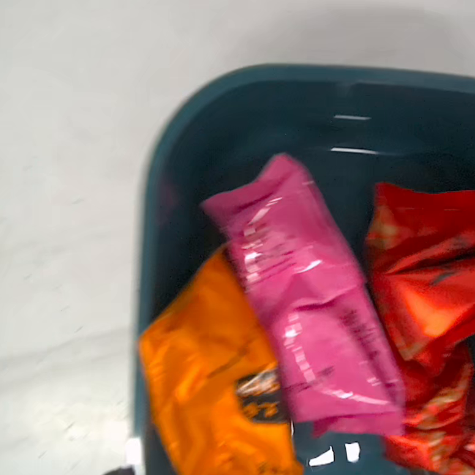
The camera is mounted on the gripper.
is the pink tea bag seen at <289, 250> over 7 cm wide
no
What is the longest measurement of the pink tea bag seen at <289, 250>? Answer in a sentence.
That's around 10.8 cm.
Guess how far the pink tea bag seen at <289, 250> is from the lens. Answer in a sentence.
The depth is 16.1 cm.
